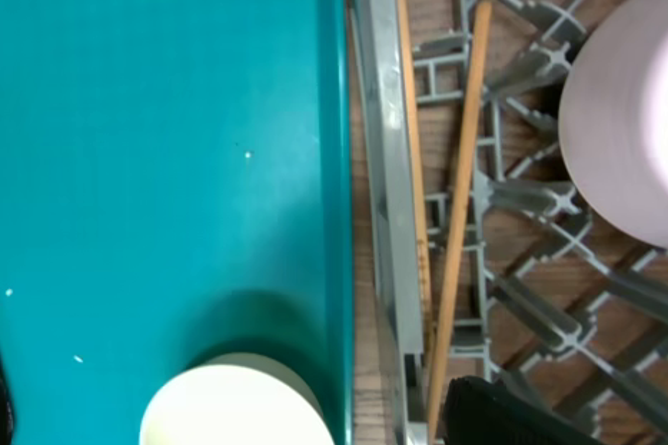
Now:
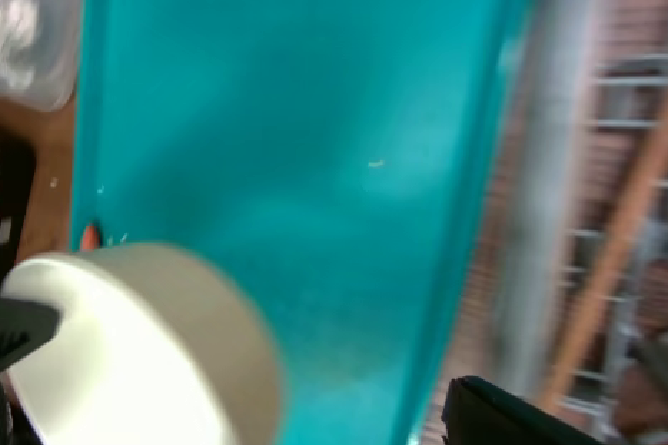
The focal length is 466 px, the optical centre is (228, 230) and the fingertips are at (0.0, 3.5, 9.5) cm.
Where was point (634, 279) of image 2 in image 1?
[477, 229]
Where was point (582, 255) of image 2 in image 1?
[437, 217]
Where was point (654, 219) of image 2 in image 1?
[484, 174]
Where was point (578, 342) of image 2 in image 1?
[451, 296]
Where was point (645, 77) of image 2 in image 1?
[452, 55]
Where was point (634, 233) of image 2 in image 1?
[471, 188]
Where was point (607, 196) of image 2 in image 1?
[444, 163]
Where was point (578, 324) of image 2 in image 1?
[446, 280]
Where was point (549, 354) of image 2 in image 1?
[432, 312]
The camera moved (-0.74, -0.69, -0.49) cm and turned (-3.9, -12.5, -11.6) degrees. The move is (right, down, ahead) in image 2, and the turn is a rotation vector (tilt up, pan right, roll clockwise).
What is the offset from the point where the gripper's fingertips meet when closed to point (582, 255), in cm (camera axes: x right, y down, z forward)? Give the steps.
In image 1: (437, 217)
Lens distortion: small
With the camera's turn undone = (437, 217) rotated by (3.9, 12.5, 11.6) degrees = (576, 241)
Shift in y = 241 − 255 = -14 px
Pixels from centre = 241 − 230 = 11 px
Depth = (focal length × move down − pixels from centre × move ahead) ÷ shift = (466 × (-0.69) − 11 × (-0.49)) ÷ (-14) = (-321.54 − (-5.39)) ÷ (-14) = -316.15 ÷ (-14) = 22.6 cm
Right of the camera ≈ 17.5 cm
Down from the camera ≈ 1.2 cm
From the fingertips = (right, down, depth) − fingertips = (17.5, 1.2, 22.6) − (0.0, 3.5, 9.5) = (17.5, -2.3, 13.1) cm
Between the fingers? no
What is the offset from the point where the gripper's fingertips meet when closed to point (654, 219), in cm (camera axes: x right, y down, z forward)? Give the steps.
In image 1: (484, 174)
Lens distortion: small
With the camera's turn undone = (484, 174) rotated by (3.9, 12.5, 11.6) degrees = (651, 203)
Shift in y = 203 − 219 = -16 px
Pixels from centre = 203 − 230 = -27 px
Depth = (focal length × move down − pixels from centre × move ahead) ÷ shift = (466 × (-0.69) − (-27) × (-0.49)) ÷ (-16) = (-321.54 − 13.23) ÷ (-16) = -334.77 ÷ (-16) = 20.9 cm
Right of the camera ≈ 19.4 cm
Down from the camera ≈ -0.5 cm
From the fingertips = (right, down, depth) − fingertips = (19.4, -0.5, 20.9) − (0.0, 3.5, 9.5) = (19.4, -4.0, 11.4) cm
Between the fingers? no
